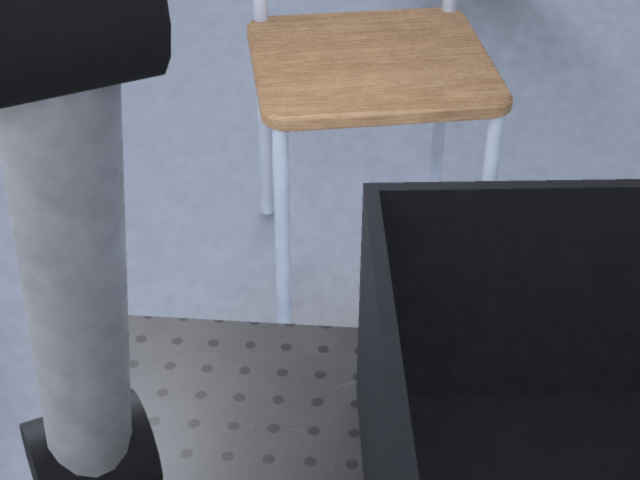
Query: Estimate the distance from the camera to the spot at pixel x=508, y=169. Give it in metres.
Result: 2.46
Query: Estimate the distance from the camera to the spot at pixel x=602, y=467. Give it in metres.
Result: 0.84
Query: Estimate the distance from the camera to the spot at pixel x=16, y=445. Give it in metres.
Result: 1.75
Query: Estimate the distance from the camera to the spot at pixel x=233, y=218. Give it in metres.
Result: 2.29
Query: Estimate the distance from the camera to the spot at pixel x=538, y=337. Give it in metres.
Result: 0.87
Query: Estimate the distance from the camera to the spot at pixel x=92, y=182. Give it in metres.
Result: 0.47
